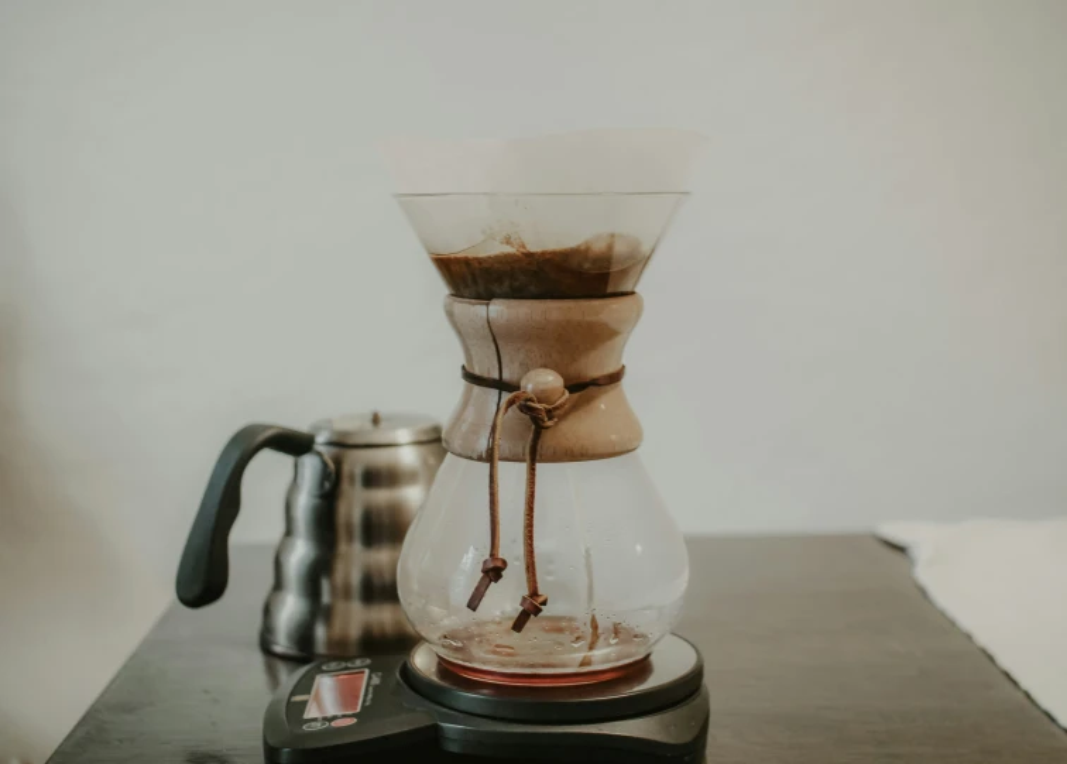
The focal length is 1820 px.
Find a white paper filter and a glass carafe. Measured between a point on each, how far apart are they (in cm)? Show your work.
White paper filter: at (546, 164), depth ≈ 80.7 cm
Glass carafe: at (580, 461), depth ≈ 80.3 cm
Gap across the image ≈ 13.2 cm
Depth gap = 80.7 - 80.3 = 0.4 cm
Total distance = √(gap across the image² + depth gap²) = √(13.2² + 0.4²) = 13.2 cm
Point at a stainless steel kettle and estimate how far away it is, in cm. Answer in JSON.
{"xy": [323, 531], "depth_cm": 97.4}
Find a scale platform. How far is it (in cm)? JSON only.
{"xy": [487, 711], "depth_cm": 78.4}
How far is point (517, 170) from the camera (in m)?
0.810
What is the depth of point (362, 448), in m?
0.977
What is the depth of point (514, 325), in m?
0.795
